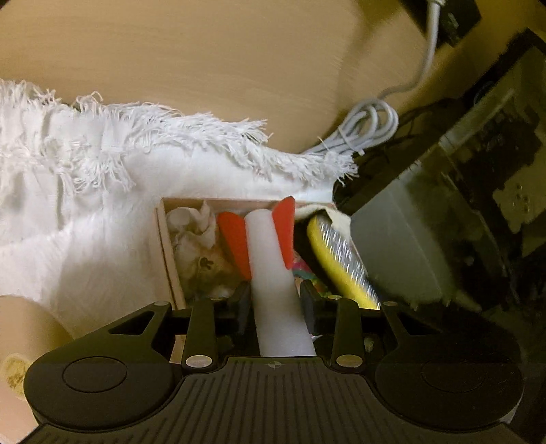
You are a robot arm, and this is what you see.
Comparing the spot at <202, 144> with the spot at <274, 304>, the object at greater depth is the spot at <202, 144>.
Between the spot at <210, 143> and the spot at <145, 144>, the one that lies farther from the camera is the spot at <210, 143>.
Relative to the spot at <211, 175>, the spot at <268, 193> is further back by thirty-four millimetres.
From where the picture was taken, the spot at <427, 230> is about two hundred eighty-four millimetres away.
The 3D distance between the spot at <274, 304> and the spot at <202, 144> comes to one hundred fifty-six millimetres.
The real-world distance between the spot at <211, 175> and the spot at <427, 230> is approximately two hundred sixty-three millimetres.
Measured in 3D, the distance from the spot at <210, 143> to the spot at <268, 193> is seventy-seven millimetres.
